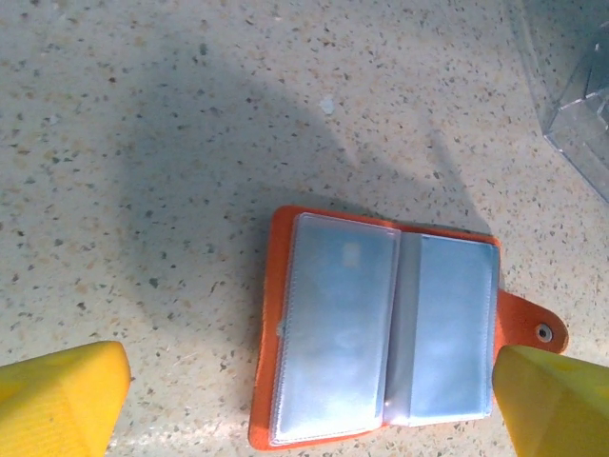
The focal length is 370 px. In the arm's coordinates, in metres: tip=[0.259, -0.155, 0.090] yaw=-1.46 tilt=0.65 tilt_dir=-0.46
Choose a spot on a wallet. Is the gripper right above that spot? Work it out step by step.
Wallet: at (390, 318)
Where the gripper would land: (243, 314)
Gap right in the picture ≈ 0.069 m
Gap up in the picture ≈ -0.004 m
Picture right, in the arm's axes = (cos(yaw), sin(yaw)) = (cos(-1.46), sin(-1.46)) = (0.111, -0.994)
Picture up, in the arm's axes = (-sin(yaw), cos(yaw)) = (0.994, 0.111)
Move = gap right × picture right + gap up × picture up = 0.069 × (0.111, -0.994) + (-0.004) × (0.994, 0.111) = (0.004, -0.069) m
New position = tip + move = (0.259, -0.155) + (0.004, -0.069) = (0.263, -0.224) m
Length of the move = √(0.004² + (-0.069)²) = 0.069 m
Lined up (within 0.02 m)? 0.069 ≥ 0.02, so no
